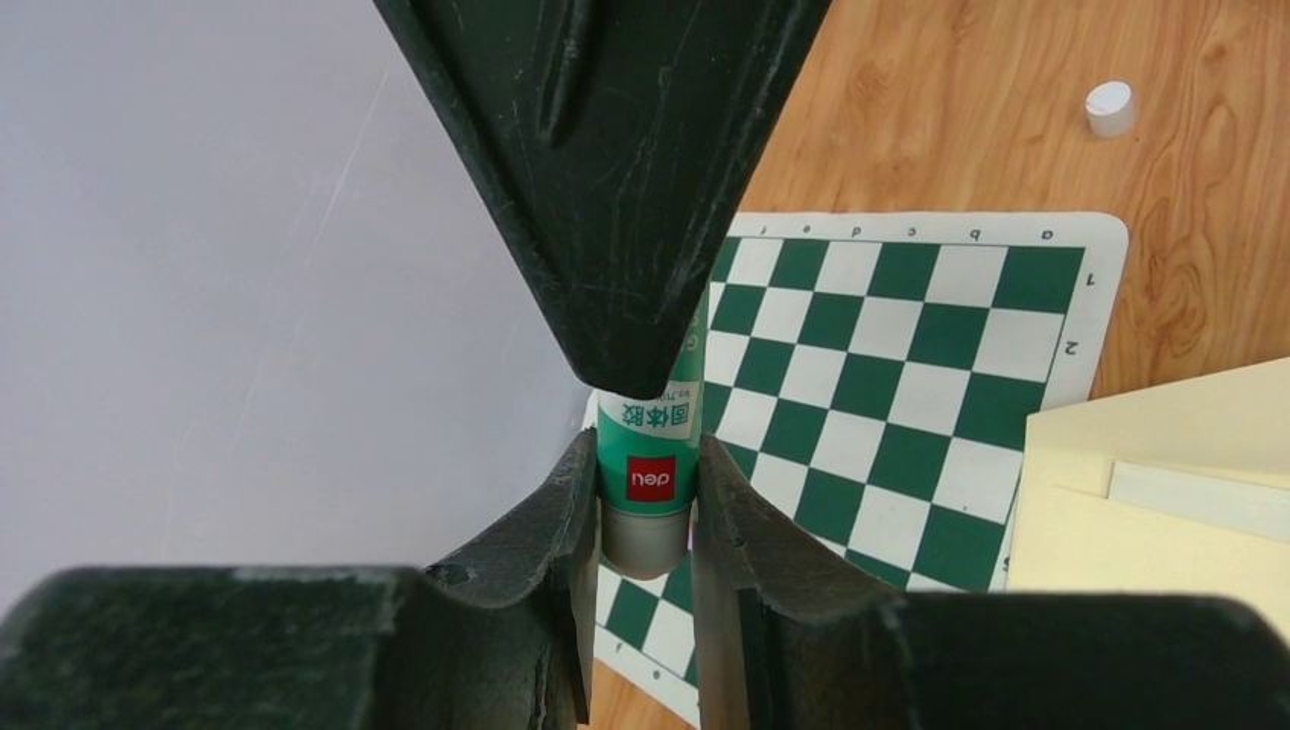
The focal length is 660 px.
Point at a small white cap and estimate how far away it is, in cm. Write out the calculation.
Location: (1108, 105)
Endpoints: (1104, 82), (1117, 134)
Apparent size = sqrt((1117 - 1104)^2 + (134 - 82)^2) = 54 px
Physical size ≈ 2.7 cm
Distance from the camera = focal length * physical size / apparent size = 660 * 2.7 / 54 = 33.0 cm
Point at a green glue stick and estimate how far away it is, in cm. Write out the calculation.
Location: (647, 429)
Endpoints: (597, 431), (699, 437)
Apparent size = sqrt((699 - 597)^2 + (437 - 431)^2) = 102 px
Physical size ≈ 1.8 cm
Distance from the camera = focal length * physical size / apparent size = 660 * 1.8 / 102 = 11.6 cm
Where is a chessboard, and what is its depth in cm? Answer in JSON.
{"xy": [907, 326], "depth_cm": 38.5}
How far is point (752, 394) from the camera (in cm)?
43.8
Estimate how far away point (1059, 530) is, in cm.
30.4
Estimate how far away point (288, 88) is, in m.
0.363
